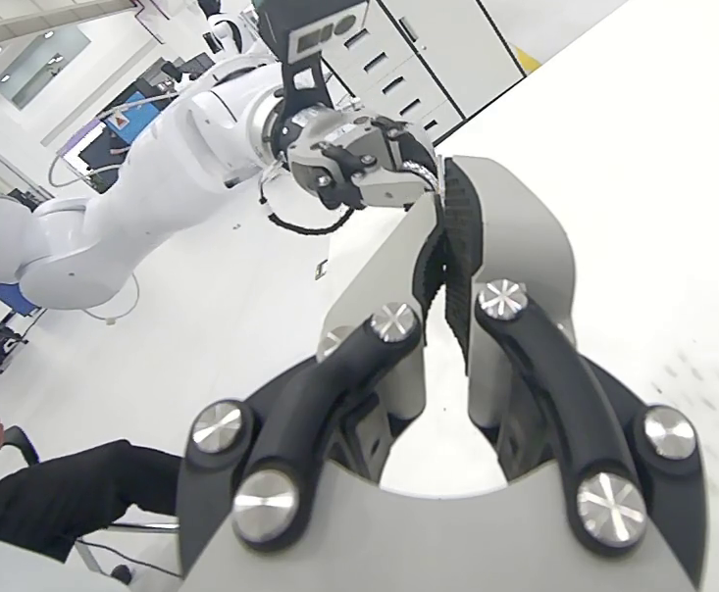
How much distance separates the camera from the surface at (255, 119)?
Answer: ~42.5 cm
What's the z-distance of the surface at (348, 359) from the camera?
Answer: ~9.7 cm
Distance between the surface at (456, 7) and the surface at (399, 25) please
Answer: ~28.0 cm
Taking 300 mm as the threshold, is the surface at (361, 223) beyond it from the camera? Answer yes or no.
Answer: yes
